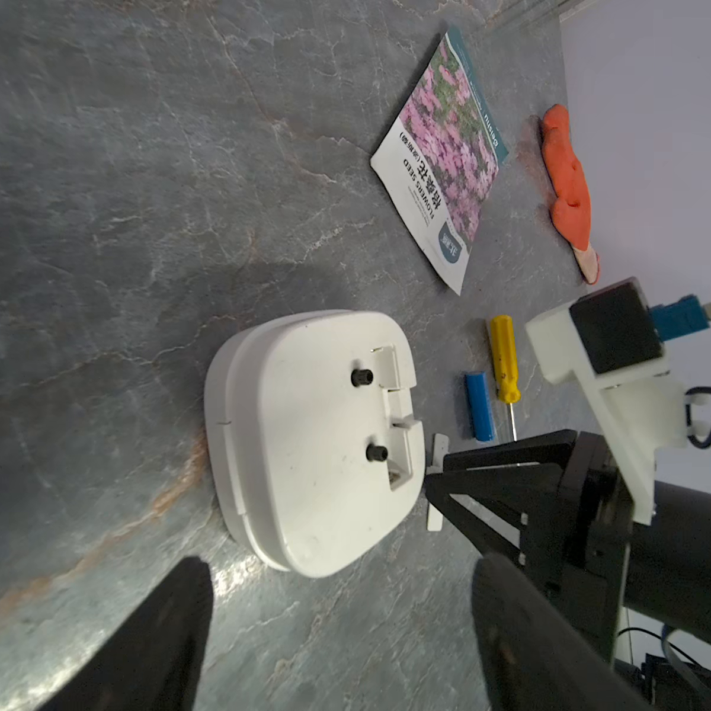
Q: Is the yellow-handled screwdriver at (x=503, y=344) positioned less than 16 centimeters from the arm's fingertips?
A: Nope.
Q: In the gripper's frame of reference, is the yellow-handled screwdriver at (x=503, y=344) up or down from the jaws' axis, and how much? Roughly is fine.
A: Down: 5 centimeters.
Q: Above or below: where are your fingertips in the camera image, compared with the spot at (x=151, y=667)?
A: Above.
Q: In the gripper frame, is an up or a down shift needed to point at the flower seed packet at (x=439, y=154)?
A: Up.
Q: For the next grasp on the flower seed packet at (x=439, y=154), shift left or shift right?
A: Right.
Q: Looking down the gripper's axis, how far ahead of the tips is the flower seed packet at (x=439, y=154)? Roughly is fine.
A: 24 centimeters.
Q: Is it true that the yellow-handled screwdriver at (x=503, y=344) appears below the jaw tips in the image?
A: Nope.
